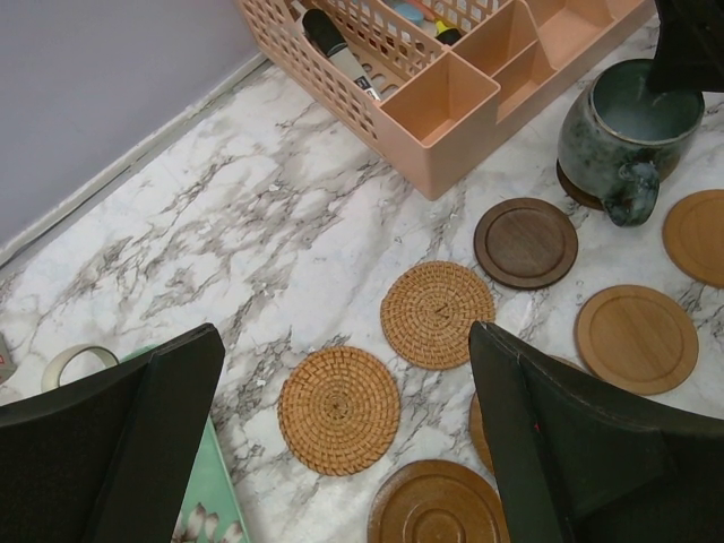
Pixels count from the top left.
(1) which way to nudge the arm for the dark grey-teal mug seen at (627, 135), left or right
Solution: Right.
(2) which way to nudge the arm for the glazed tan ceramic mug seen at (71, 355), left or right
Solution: Left.
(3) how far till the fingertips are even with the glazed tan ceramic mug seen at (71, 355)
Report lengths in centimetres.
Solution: Estimated 10 cm.
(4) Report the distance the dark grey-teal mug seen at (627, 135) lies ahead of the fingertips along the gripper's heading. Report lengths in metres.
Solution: About 0.22 m, forward only.
